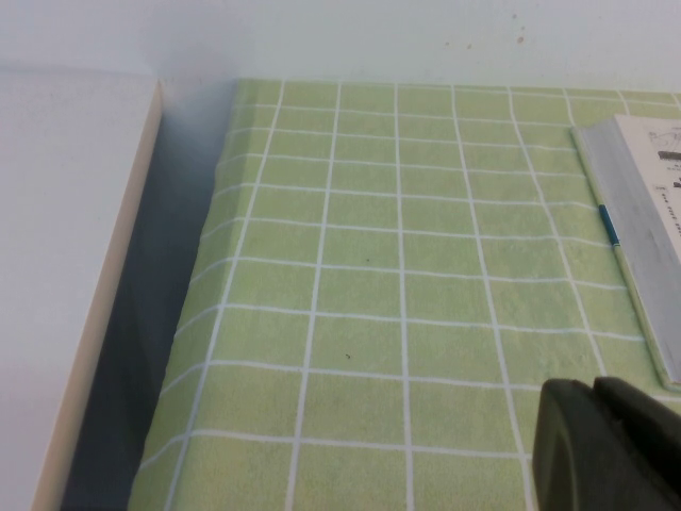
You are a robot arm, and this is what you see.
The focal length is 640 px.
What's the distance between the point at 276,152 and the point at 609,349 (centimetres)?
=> Around 26.8 cm, point to point.
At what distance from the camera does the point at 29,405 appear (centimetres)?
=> Around 30.2 cm.
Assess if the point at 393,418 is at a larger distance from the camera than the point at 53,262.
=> No.
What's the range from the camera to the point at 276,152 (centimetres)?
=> 47.9 cm, roughly.
